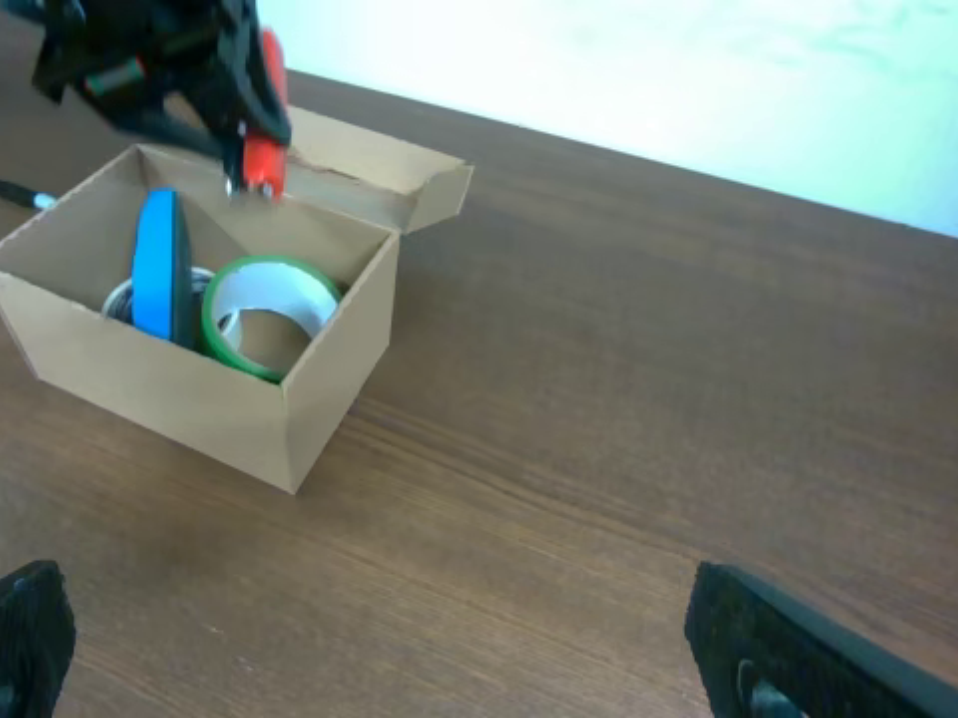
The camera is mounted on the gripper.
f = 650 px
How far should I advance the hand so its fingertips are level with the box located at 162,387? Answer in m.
around 0.242m
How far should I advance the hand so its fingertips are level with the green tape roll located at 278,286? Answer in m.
around 0.327m
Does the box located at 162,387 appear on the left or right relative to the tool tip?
left
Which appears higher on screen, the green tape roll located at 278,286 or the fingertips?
the green tape roll located at 278,286
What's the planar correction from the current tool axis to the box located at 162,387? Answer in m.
left by 0.123m and down by 0.091m
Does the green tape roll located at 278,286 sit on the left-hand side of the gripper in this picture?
yes
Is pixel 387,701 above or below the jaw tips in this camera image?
below
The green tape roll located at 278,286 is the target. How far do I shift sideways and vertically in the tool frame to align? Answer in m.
left by 0.071m and down by 0.061m
